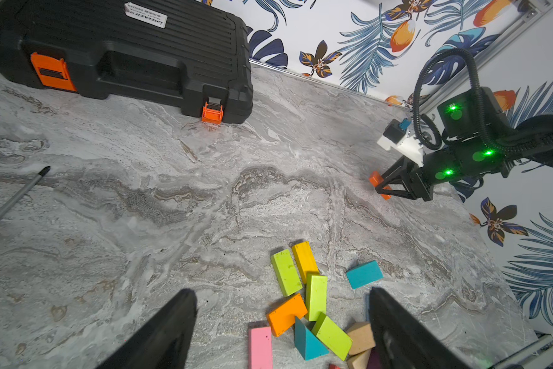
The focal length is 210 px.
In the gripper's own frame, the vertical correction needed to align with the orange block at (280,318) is 21.7cm down.
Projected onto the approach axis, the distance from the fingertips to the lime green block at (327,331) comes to 12.5cm.
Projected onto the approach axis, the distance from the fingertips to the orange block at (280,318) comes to 12.8cm.
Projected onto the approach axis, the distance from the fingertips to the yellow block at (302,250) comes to 21.6cm.
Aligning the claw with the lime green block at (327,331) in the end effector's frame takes 6.5cm to the right and 24.3cm down.
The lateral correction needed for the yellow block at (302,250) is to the right.
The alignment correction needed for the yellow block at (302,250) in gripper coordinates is 3.2cm to the right and 18.1cm down.
